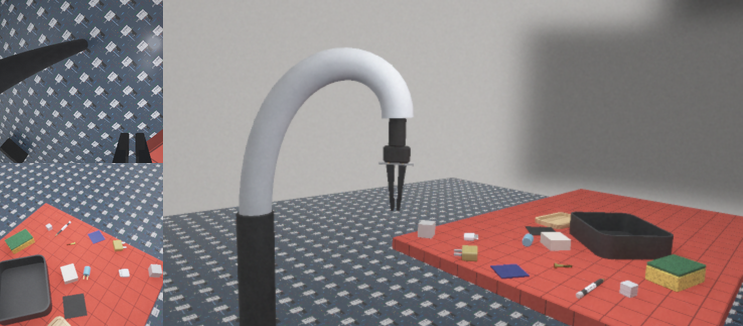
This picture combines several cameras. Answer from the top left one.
<question>Not the pixel distance, the real one: how far is point <91, 161> from point <20, 93>?
(A) 1.0m
(B) 2.1m</question>
<answer>A</answer>
<question>Point <91, 161> is how far from the camera?
(A) 1.5m
(B) 12.0m
(C) 3.0m
(D) 6.0m</question>
<answer>A</answer>
<question>Is point <19, 124> farther from the camera than point <81, 128>, or is it the other way around?
(A) point <81, 128>
(B) point <19, 124></question>
<answer>B</answer>
<question>If I'm looking through this camera, how far away is point <20, 93>?
(A) 1.5m
(B) 0.8m</question>
<answer>A</answer>
<question>How much distance separates the camera from point <108, 162>?
(A) 2.2m
(B) 1.4m</question>
<answer>B</answer>
